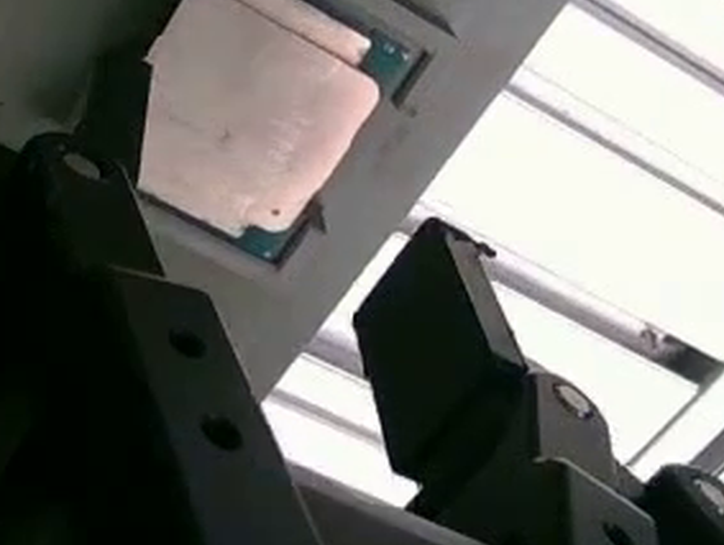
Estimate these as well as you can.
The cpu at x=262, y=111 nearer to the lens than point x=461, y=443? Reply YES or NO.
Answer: NO.
